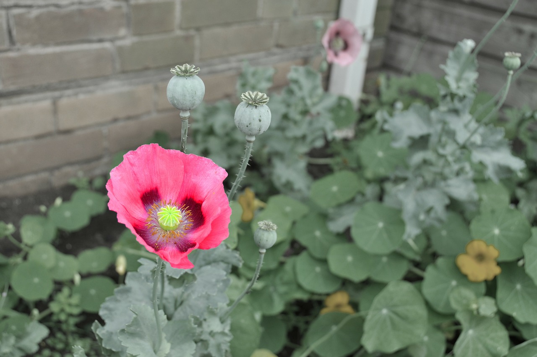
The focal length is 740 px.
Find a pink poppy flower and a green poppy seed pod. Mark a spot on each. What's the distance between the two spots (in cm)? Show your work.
Pink poppy flower: pixel (170, 201), depth ~ 72.5 cm
Green poppy seed pod: pixel (253, 114), depth ~ 68.9 cm
Gap across the image ~ 11.5 cm
Depth gap = 72.5 - 68.9 = 3.6 cm
Total distance = sqrt(gap across the image**2 + depth gap**2) = sqrt(11.5**2 + 3.6**2) = 12.1 cm
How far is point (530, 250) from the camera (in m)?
1.005
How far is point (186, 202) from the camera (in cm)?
72.9
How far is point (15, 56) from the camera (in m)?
1.076
